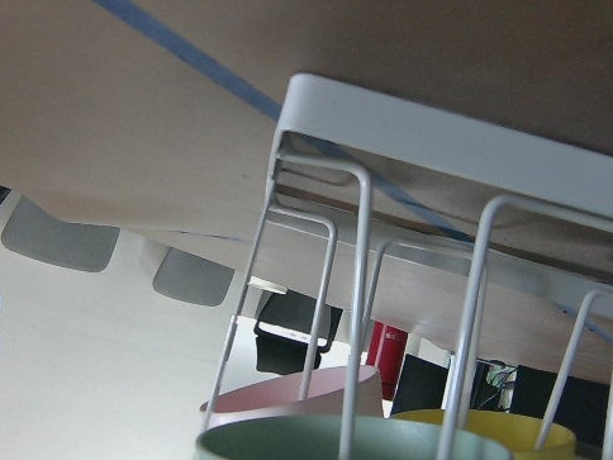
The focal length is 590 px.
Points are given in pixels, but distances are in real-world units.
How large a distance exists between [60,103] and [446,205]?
0.480ft

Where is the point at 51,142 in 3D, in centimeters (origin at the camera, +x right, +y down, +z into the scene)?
(-12.4, -4.2, 27.9)

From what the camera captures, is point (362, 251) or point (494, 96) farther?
point (362, 251)

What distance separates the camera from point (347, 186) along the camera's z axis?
0.226m

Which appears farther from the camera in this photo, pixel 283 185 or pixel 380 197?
pixel 283 185

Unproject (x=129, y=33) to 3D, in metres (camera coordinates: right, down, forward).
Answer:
(-0.043, -0.048, 0.141)

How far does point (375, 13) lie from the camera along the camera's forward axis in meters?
0.108

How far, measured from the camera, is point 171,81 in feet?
0.539

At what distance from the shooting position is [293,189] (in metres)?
0.249

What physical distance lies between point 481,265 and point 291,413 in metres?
0.092

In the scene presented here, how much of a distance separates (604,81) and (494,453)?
9.8 cm

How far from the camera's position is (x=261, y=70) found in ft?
0.468

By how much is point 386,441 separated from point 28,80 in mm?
166

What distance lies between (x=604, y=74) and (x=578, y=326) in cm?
16.3

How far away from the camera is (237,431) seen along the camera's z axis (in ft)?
0.587

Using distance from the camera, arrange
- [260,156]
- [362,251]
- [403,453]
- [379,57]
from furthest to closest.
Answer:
[260,156]
[403,453]
[362,251]
[379,57]

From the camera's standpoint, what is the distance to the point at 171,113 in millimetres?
192

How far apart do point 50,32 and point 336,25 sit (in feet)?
0.274

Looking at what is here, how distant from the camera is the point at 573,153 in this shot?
0.460ft

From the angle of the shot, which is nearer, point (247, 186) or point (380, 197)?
point (380, 197)

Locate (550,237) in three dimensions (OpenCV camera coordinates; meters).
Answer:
(0.091, 0.003, 0.224)

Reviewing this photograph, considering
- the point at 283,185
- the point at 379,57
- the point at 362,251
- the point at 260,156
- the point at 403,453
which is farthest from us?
the point at 283,185

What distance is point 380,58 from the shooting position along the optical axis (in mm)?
124
